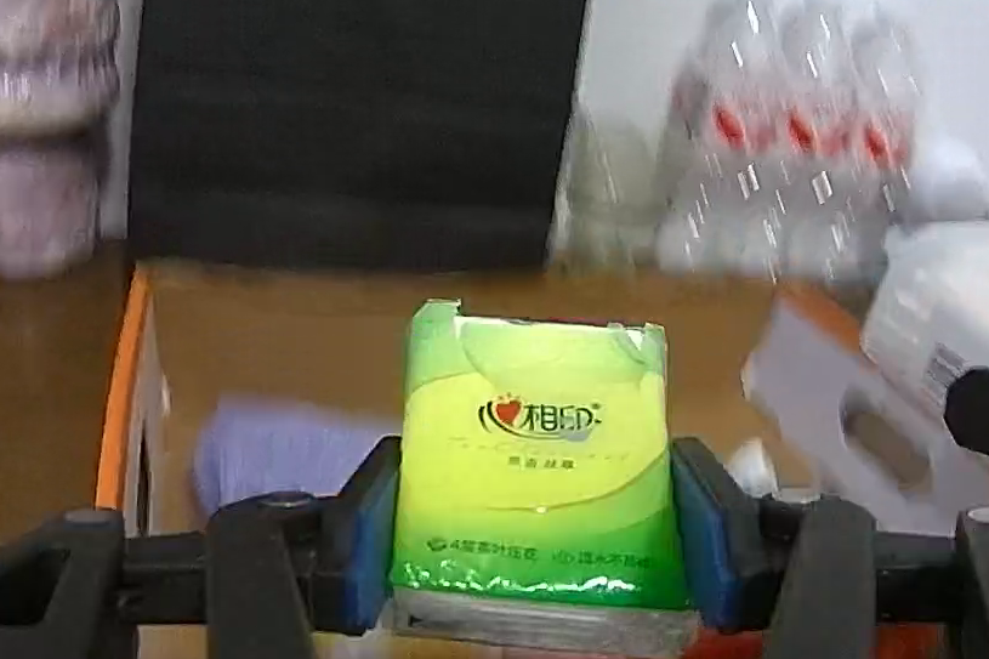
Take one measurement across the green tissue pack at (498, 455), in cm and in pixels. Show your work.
Physical size ≈ 4.1 cm
Edge pixels: (402, 448), (669, 469)
Size in the image = √((669 - 402)² + (469 - 448)²) = 268 px
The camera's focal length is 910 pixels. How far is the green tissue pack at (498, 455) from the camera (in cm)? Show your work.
Depth = focal length × physical size / size in the image = 910 × 4.1 / 268 = 13.9 cm
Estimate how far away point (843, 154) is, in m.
0.66
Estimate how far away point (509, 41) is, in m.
0.51
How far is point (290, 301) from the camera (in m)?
0.39
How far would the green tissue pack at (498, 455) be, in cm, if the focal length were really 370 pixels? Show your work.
Depth = focal length × physical size / size in the image = 370 × 4.1 / 268 = 5.7 cm
